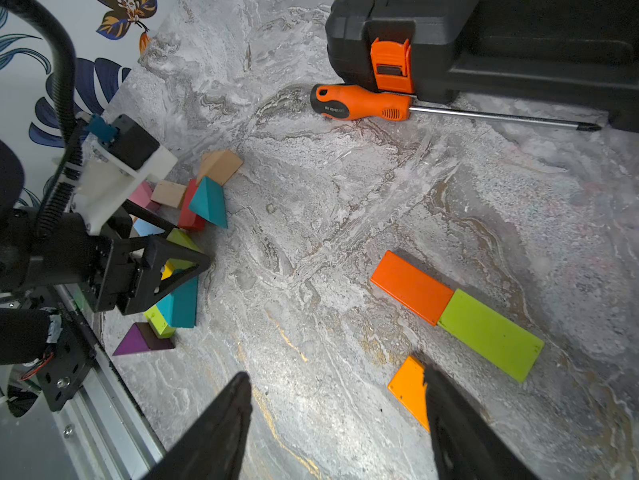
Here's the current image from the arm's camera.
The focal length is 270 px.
Measure the sideways offset of the dark orange block near <419, 292> from the jaws. Use millimetres. Count right as positive.
Answer:
61
to point at the screwdriver how must the gripper move in left right and up down
Use millimetres. Positive means right and up.
Answer:
(3, 78)
Measure the gap from the fingertips to the orange-yellow block near <405, 385>. Use millimetres.
Answer:
124
In which lateral direction, left or right, does the green block near <477, 325> sit relative to the gripper?
Answer:
right
In the direction the gripper is pointing, how far off is the dark orange block near <419, 292>? Use millimetres.
Answer:
107
What's the z-distance of the screwdriver from the camera? Use millimetres.
Answer:
273
